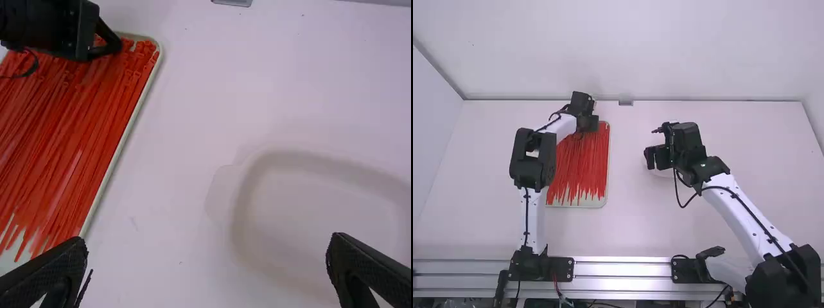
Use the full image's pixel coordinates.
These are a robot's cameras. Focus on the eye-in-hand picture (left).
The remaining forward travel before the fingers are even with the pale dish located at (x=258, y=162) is 17.1 cm.
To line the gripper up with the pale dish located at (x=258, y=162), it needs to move 5.4 cm to the right.
